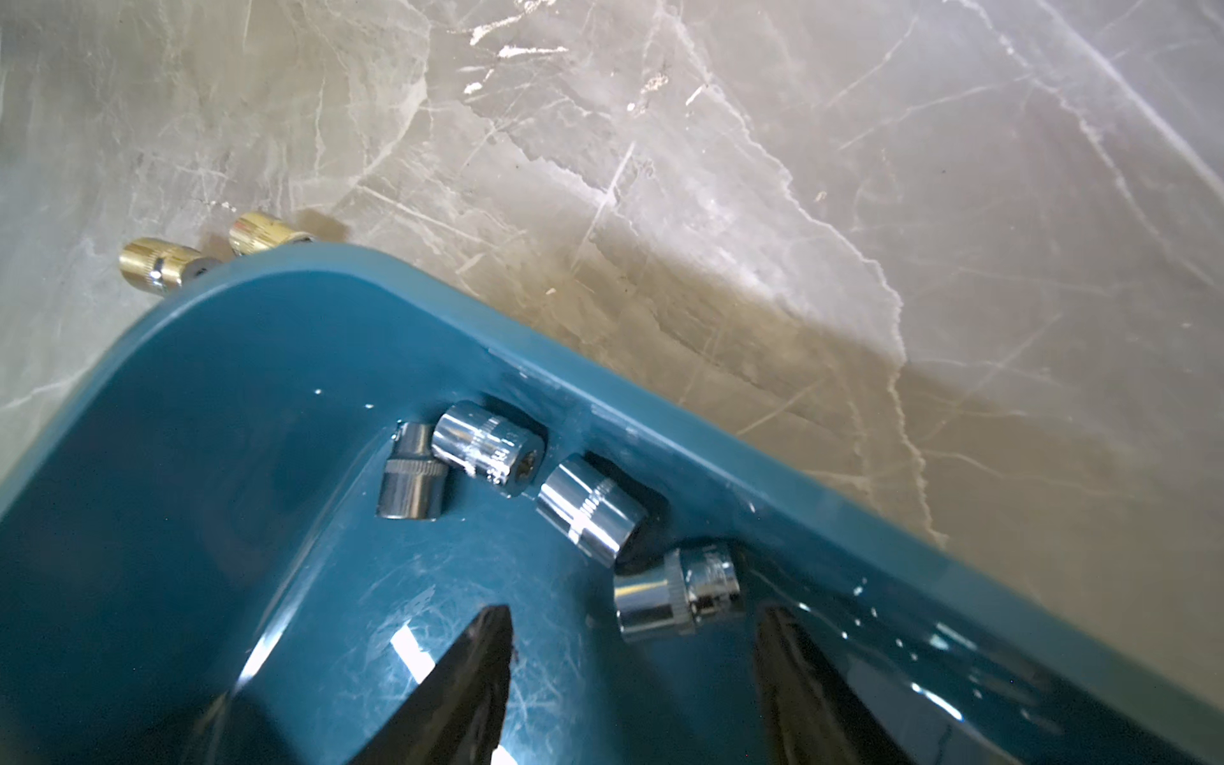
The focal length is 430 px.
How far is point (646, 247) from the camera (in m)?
0.14
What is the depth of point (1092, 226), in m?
0.12
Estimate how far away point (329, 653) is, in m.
0.12
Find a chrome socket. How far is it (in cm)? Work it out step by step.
Position in the image: (682, 596)
Opposite edges: (615, 603), (737, 581)
Size in the image = sqrt((737 - 615)^2 + (603 - 581)^2) = 124 px
True size: about 3.0 cm
Distance from the camera = focal length * true size / size in the image = 430 * 3.0 / 124 = 10.4 cm
